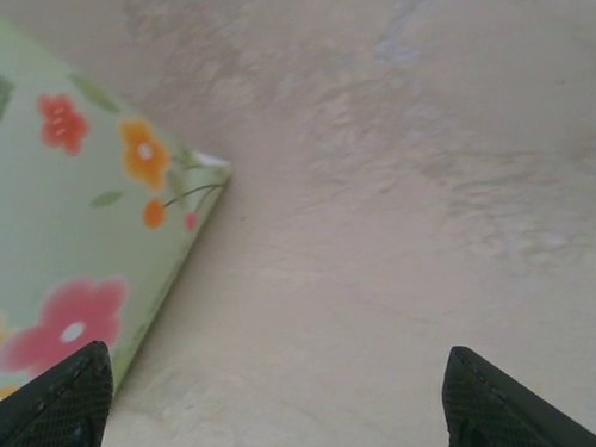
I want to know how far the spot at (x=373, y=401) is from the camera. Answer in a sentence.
The spot at (x=373, y=401) sits about 25.7 cm away.
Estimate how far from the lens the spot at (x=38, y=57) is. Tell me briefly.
19.4 cm from the camera.
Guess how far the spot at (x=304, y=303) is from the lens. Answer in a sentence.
The camera is 28.8 cm from the spot at (x=304, y=303).
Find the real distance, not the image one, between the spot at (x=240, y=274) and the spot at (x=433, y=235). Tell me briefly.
approx 12.5 cm
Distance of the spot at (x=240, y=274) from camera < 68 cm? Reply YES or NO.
YES
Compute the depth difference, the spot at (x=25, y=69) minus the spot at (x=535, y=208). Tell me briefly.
-6.3 cm.
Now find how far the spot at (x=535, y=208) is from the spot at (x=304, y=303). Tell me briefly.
About 13.8 cm, straight-line.
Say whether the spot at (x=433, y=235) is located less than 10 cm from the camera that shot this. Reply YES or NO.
NO
